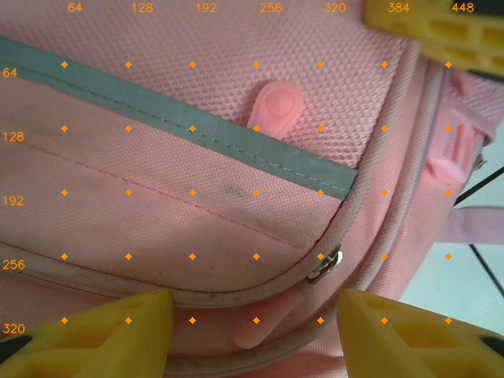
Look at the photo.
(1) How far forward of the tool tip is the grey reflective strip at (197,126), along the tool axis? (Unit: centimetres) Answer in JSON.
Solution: {"answer_cm": 2.3}
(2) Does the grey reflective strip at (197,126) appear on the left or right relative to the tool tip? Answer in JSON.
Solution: {"answer": "left"}
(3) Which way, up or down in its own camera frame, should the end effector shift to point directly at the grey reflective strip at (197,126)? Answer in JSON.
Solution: {"answer": "up"}
